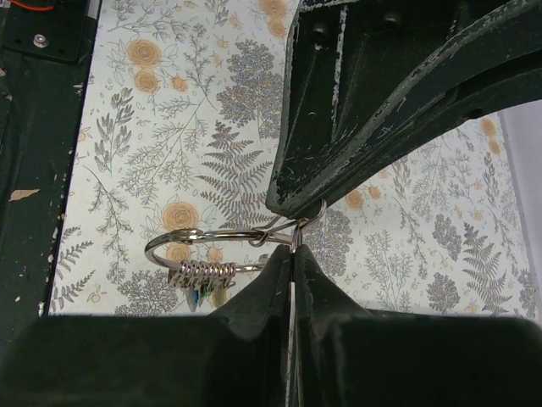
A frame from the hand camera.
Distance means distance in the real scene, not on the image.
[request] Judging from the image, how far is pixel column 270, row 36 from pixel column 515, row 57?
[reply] approximately 19.2 in
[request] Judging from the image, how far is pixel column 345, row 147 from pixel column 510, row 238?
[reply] approximately 24.4 in
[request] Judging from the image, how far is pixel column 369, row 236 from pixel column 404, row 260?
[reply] approximately 2.6 in
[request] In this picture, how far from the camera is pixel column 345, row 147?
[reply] approximately 5.1 in
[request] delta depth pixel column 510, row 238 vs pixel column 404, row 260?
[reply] approximately 3.6 in
